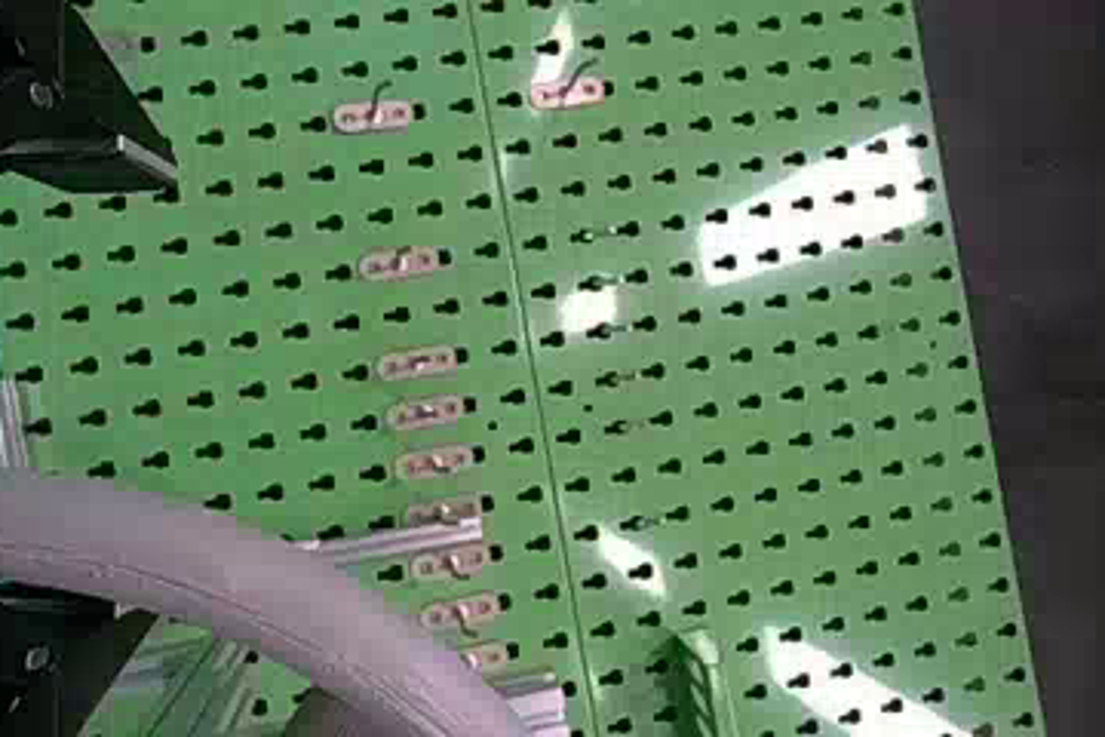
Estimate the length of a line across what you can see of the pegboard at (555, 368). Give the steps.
Actual size: about 100.4 cm
Edge pixels: (7, 368), (974, 368)
Apparent size = 974 - 7 = 967 px
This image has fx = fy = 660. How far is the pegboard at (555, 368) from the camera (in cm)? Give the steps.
Depth = focal length * actual size / apparent size = 660 * 100.4 / 967 = 68.5 cm
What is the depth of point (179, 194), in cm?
63.9
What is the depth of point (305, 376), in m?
0.653
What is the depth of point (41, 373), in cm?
63.2
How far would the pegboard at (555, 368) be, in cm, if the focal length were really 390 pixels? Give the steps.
Depth = focal length * actual size / apparent size = 390 * 100.4 / 967 = 40.5 cm
